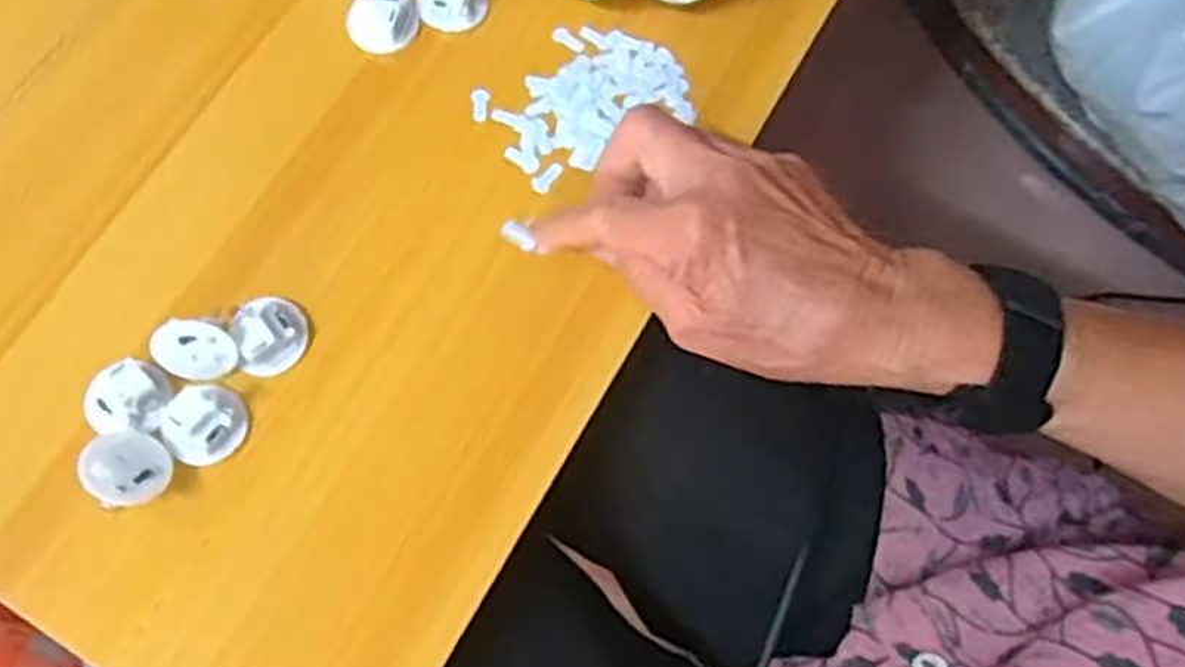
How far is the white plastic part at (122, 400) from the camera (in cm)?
39.6
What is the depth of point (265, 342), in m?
0.399
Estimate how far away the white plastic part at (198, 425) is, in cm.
39.4
